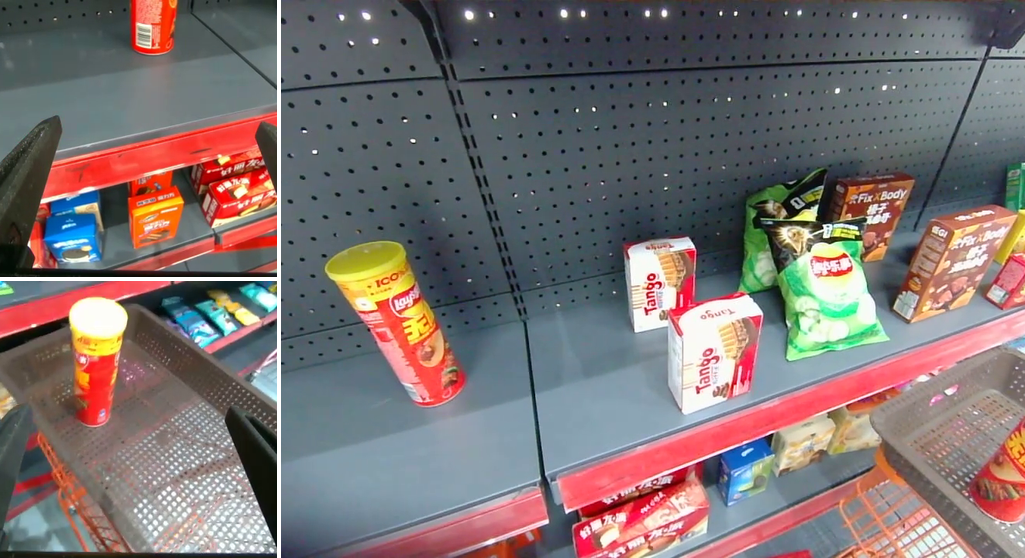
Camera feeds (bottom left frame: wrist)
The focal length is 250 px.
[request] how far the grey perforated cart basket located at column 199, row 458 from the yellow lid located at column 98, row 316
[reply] 11.7 in
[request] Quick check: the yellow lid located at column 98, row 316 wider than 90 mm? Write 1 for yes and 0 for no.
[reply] 0
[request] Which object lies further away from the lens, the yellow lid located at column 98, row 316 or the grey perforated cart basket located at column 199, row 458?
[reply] the grey perforated cart basket
